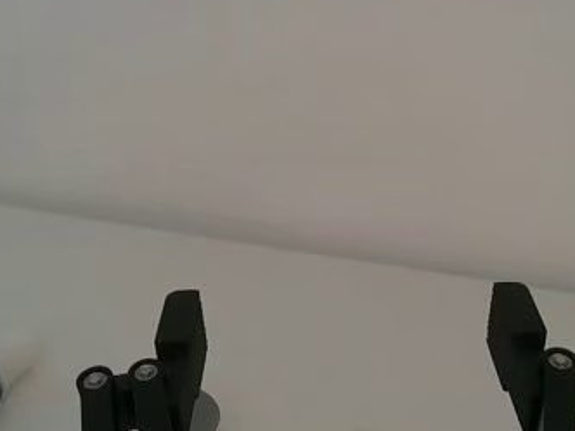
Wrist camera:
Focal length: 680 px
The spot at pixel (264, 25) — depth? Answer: approx. 390 millimetres
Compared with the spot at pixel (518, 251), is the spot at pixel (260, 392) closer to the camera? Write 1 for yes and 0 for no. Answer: 1
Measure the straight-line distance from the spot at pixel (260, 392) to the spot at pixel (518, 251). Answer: approx. 186 millimetres
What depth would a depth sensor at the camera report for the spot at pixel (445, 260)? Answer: approx. 428 millimetres
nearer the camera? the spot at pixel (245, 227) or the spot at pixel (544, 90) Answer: the spot at pixel (544, 90)
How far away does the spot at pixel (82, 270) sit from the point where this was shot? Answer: approx. 411 millimetres
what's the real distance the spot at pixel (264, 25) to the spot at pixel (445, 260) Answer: approx. 182 millimetres
